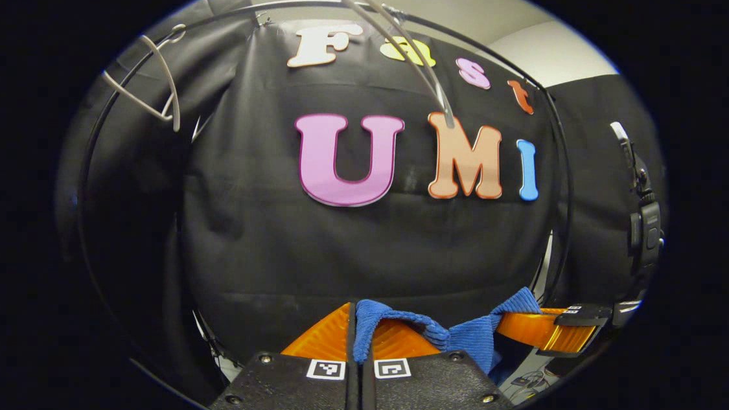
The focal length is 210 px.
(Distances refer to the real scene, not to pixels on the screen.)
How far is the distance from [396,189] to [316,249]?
0.285 meters

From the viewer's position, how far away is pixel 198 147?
0.428 m

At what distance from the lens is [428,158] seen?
570 mm

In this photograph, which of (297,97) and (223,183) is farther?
(297,97)

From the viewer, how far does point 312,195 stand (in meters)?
0.532

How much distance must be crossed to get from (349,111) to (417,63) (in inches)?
14.70

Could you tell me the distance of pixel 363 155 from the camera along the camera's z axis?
1.808 ft

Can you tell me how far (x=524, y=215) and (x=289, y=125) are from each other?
2.992 feet

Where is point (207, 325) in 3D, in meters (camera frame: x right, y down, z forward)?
(-0.510, 0.443, 0.410)

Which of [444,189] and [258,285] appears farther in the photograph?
[444,189]

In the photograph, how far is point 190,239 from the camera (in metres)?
0.408

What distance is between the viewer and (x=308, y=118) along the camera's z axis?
52.3 centimetres

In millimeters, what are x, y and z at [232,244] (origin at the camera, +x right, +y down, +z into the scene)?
(-353, 118, 464)

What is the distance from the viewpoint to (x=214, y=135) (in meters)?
0.452

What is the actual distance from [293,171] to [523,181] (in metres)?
0.830

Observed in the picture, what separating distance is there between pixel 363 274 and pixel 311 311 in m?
0.200

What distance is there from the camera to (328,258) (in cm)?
53.2

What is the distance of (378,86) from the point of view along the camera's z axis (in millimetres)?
549

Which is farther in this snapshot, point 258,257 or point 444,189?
point 444,189

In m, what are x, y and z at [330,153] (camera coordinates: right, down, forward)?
(-0.090, -0.159, 0.537)

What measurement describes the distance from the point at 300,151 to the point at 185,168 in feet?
1.141
